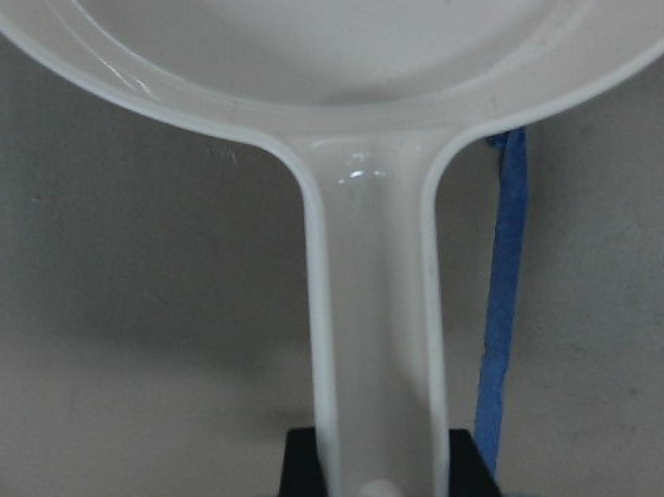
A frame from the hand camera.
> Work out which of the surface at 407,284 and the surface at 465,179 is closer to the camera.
The surface at 407,284.
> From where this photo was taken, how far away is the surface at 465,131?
6.1 inches.
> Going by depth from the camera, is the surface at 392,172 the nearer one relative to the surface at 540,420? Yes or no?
Yes.
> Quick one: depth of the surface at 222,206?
8.6 inches.
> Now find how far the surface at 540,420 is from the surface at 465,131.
5.2 inches.
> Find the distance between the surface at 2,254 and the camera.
8.6 inches.
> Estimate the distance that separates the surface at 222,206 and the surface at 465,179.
3.3 inches.
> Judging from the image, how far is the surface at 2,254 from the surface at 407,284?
5.8 inches.
